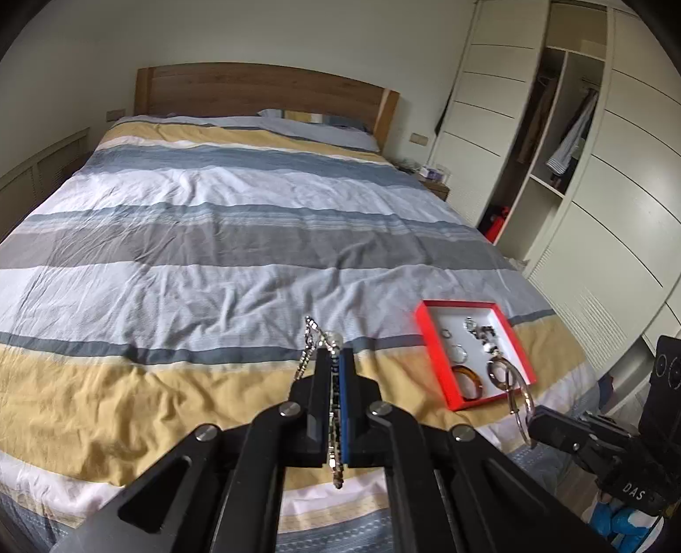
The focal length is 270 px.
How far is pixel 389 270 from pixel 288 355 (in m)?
0.303

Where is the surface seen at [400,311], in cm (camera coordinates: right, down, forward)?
(11.0, 6.4, 48.8)

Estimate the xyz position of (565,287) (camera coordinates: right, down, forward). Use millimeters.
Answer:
(1188, 47, 1057)

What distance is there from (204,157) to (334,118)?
1.032m

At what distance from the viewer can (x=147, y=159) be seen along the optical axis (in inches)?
33.50

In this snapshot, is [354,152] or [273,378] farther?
[354,152]

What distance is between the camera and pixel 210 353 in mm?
326

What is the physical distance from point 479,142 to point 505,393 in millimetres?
1830

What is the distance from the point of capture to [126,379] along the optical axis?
0.784ft

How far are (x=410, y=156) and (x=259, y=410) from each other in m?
2.284

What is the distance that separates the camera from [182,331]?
335mm

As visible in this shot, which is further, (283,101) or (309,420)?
(283,101)

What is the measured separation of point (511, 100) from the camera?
48.49 inches

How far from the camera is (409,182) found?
1.240 m

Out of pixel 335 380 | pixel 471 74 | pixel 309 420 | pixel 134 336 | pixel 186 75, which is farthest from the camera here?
pixel 471 74

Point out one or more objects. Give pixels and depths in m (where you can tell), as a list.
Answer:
- striped duvet (234, 235): 0.546 m
- wooden headboard (260, 90): 1.416 m
- bangle (517, 398)
- silver chain (311, 345)

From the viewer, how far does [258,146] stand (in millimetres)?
1194

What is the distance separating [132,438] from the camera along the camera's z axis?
0.192m
